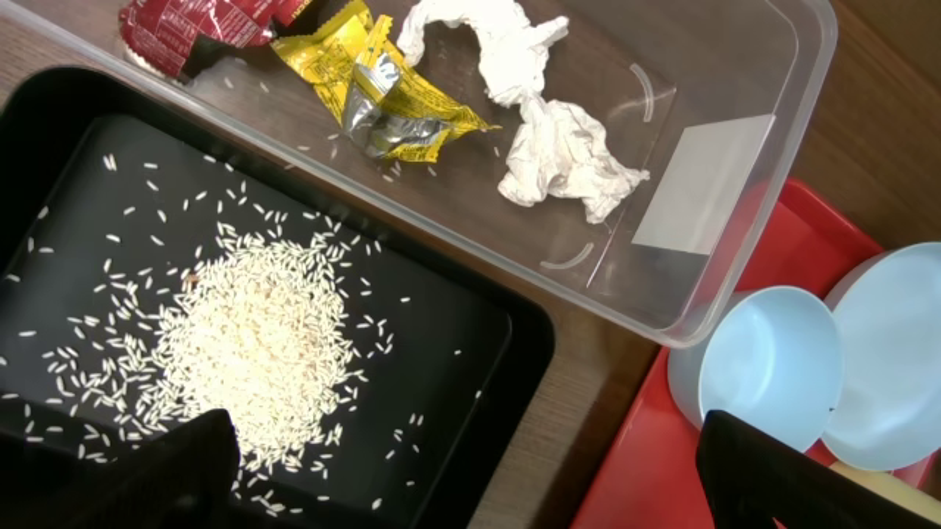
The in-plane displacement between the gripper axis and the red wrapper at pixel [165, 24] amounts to 0.137 m to the left and 0.077 m up.
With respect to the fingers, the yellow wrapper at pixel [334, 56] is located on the left.
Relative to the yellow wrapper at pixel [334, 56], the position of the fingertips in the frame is lower.
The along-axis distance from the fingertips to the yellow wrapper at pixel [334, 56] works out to 0.198 m.
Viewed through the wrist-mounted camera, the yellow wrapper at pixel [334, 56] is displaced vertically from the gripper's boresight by 0.061 m up.
